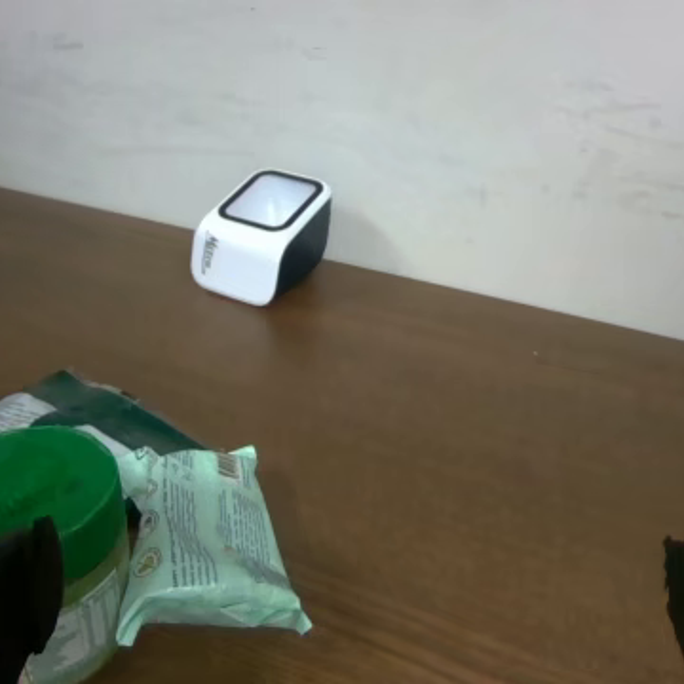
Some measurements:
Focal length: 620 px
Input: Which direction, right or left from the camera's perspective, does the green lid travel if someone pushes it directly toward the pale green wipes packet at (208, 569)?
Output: right
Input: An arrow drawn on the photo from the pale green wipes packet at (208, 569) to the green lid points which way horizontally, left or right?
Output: left
